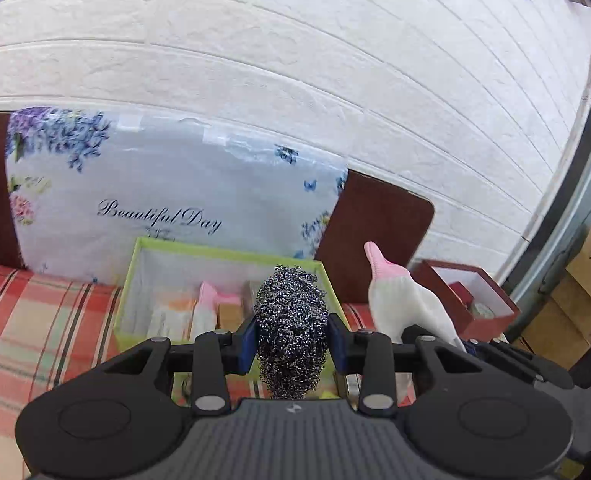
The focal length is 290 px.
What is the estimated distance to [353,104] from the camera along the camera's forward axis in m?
0.351

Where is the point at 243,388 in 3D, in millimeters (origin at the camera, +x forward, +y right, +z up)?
(316, -65, -184)

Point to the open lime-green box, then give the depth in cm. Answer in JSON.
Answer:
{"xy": [144, 260], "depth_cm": 35.8}

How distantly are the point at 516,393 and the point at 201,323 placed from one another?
0.336 meters

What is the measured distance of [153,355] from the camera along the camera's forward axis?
78mm

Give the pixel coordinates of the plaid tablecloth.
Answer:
(41, 320)

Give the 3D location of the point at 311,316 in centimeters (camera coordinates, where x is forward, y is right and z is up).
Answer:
(13.2, 0.7, -3.6)

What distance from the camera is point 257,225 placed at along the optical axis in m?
0.389

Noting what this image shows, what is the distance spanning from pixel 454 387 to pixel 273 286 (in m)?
0.105

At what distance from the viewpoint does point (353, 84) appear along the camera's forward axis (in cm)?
33.4

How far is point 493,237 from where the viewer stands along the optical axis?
62.1 cm

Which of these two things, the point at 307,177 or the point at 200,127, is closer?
the point at 200,127

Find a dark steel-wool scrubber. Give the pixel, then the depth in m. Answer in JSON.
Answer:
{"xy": [292, 329], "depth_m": 0.124}

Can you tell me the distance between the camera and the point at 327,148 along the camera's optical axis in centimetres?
38.0

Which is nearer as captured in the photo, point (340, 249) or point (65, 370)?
point (65, 370)

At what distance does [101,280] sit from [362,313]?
0.457 meters

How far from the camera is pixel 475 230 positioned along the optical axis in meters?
0.581

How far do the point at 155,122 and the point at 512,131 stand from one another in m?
0.656

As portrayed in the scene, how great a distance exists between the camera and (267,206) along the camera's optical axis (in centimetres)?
37.7

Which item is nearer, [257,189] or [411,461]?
[411,461]
